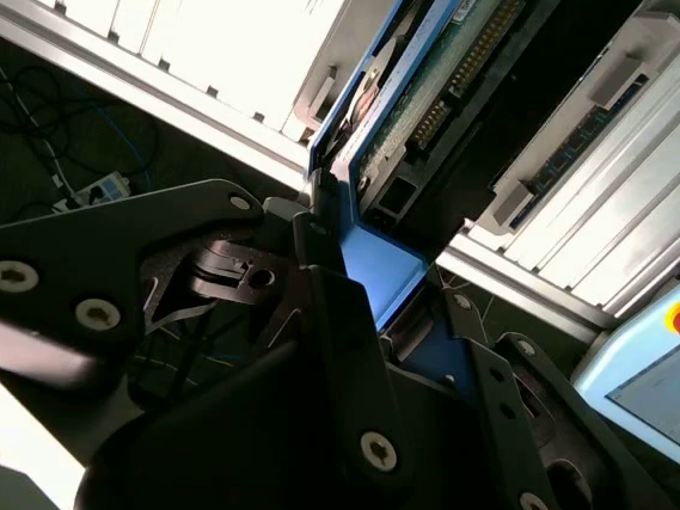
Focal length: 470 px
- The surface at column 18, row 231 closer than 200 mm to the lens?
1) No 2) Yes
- 2
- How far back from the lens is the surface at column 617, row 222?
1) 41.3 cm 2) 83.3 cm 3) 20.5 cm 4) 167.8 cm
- 1
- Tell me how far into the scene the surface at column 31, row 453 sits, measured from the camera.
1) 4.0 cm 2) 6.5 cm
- 2
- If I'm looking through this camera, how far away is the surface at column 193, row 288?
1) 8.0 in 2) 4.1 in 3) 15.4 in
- 2
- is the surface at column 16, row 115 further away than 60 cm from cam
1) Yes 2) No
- 1
